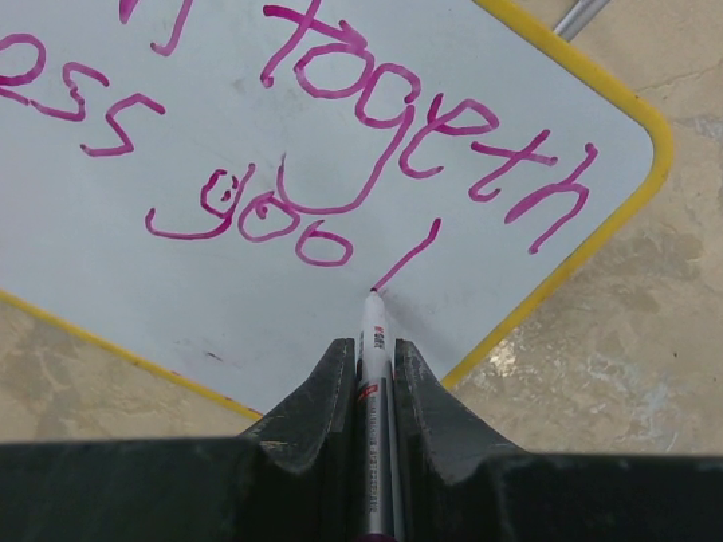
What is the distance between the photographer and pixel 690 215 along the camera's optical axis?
0.877ft

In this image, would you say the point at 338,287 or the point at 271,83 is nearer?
the point at 271,83

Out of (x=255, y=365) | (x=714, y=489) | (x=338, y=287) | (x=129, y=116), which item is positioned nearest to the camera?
(x=714, y=489)

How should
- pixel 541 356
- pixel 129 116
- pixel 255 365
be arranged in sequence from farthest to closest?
pixel 541 356 > pixel 255 365 > pixel 129 116

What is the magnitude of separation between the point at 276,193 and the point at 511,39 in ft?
0.29

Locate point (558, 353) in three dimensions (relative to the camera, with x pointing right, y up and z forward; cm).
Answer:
(10.3, -4.3, 27.1)

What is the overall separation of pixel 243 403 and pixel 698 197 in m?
0.26

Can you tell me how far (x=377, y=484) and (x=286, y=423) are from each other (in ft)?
0.07

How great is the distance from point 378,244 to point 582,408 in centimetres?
15.8

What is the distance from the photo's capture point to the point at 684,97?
0.873 ft

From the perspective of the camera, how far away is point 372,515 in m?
0.09

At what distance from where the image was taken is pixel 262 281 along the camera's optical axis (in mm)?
211

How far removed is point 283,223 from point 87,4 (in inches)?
3.43

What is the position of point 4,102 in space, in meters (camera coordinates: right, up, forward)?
(-0.118, 0.056, 0.179)

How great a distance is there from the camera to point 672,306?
0.27 meters

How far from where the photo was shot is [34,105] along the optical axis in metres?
0.18

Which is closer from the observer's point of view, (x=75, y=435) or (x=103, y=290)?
(x=103, y=290)

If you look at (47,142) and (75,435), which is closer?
(47,142)

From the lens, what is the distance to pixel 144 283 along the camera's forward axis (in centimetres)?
21.8

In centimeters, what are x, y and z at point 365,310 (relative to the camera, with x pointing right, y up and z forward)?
(0.1, -1.3, 17.7)

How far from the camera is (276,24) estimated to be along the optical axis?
0.15 m

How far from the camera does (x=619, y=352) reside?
270mm

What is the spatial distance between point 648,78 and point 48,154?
0.900 ft
